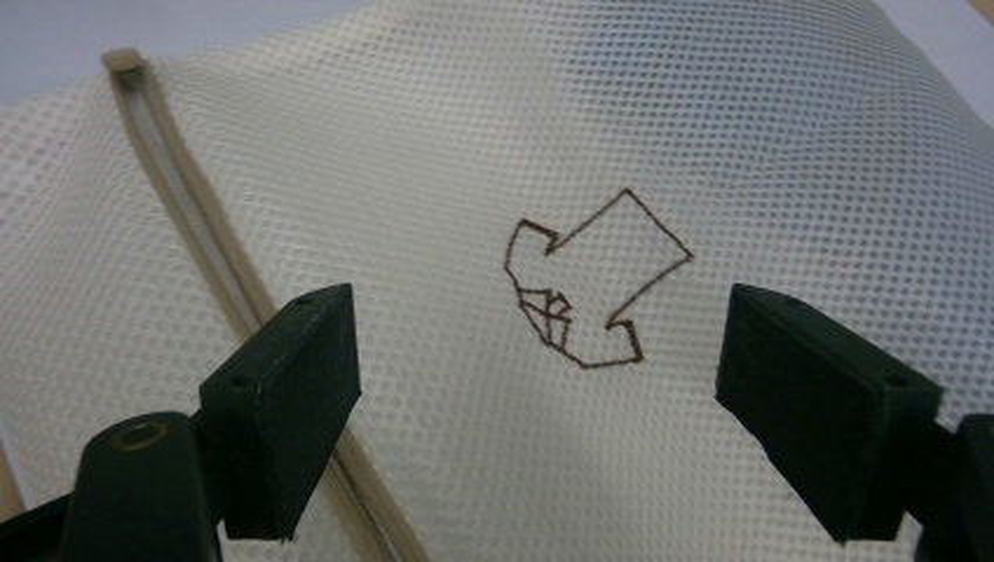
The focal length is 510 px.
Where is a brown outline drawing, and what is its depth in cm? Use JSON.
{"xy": [526, 223], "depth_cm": 18.2}
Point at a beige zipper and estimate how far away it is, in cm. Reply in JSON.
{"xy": [380, 535], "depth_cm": 13.9}
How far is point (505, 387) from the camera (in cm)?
16.1
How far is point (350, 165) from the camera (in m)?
0.179
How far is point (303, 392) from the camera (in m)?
0.075
